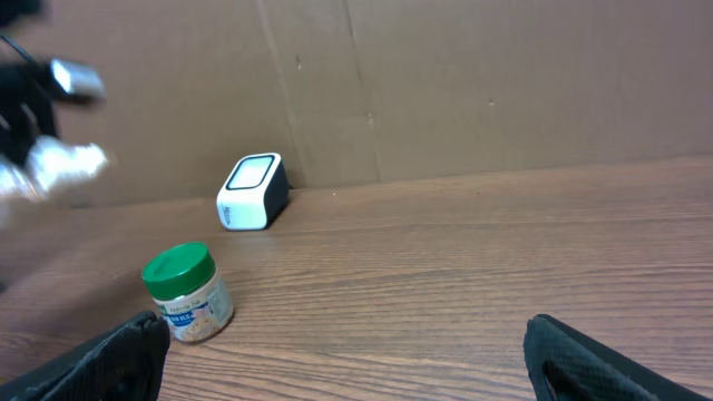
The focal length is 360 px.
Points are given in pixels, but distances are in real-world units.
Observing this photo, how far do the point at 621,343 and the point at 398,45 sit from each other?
1.506 feet

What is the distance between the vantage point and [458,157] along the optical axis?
1.967 feet

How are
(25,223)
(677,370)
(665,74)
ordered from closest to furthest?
1. (677,370)
2. (665,74)
3. (25,223)

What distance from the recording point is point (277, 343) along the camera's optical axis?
0.349 meters

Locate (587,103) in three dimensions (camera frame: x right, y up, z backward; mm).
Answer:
(336, 138, -514)

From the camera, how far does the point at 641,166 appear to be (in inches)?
20.13

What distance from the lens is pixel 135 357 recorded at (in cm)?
8.0

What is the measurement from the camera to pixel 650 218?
0.402m

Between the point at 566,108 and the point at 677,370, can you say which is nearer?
the point at 677,370

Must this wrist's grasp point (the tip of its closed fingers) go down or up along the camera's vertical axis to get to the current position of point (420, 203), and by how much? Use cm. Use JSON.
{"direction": "up", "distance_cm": 2.8}

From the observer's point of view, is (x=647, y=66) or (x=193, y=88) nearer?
(x=647, y=66)

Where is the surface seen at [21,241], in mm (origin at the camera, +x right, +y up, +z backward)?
(-717, -91, -774)

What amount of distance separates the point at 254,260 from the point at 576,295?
0.381 m

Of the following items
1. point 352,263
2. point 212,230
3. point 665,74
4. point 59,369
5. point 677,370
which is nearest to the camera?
point 59,369

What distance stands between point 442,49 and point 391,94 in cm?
10.1

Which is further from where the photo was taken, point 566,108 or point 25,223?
point 25,223

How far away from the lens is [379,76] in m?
0.574

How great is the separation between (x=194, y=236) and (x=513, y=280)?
495mm

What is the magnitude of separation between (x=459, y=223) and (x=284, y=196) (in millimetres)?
307

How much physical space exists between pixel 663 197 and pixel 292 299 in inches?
18.02

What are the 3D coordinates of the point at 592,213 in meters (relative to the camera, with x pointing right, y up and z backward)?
(0.289, -0.017, -0.433)

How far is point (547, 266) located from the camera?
0.368 meters

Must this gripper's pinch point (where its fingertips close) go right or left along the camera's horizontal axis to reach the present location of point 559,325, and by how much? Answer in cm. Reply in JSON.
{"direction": "right", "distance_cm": 4.8}

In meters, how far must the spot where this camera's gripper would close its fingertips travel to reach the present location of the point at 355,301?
0.295

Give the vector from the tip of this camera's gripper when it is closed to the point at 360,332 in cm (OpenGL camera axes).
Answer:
(0.7, -9.1, -24.6)

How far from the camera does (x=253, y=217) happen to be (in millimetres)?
571

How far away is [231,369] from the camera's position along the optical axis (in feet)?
1.092
